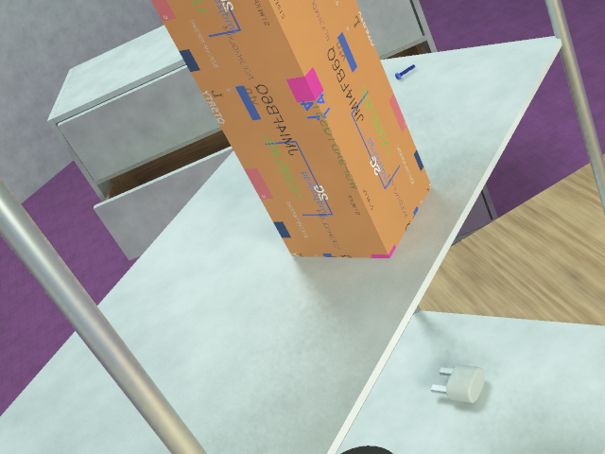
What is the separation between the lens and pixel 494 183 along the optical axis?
7.801 ft

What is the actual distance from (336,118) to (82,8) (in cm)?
372.6

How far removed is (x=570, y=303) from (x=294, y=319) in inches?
17.93

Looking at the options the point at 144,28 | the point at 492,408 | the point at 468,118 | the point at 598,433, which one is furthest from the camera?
the point at 144,28

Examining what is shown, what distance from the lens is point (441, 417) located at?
78.1cm

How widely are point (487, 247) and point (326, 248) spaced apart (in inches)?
19.62

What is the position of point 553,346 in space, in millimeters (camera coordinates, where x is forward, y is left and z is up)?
(792, -240, -115)

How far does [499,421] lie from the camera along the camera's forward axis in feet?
2.459

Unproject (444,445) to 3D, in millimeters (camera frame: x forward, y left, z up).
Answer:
(754, -130, -199)

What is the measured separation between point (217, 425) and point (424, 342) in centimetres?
47.2

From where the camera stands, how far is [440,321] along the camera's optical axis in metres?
0.884

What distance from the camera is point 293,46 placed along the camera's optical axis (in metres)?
0.408

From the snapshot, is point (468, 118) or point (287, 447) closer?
point (287, 447)

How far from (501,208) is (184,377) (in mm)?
1906

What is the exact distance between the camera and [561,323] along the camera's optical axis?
0.810 meters

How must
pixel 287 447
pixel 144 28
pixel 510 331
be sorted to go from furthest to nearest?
pixel 144 28 → pixel 510 331 → pixel 287 447

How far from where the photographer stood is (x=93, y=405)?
488 mm

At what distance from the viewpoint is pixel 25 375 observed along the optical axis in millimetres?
2615

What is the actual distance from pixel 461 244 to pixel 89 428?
0.603m

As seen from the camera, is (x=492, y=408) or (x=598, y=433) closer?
(x=598, y=433)

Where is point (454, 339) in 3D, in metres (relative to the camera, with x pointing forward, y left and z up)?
(0.855, -0.157, -0.116)

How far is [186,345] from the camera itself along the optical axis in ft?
1.626

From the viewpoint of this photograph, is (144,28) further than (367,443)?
Yes
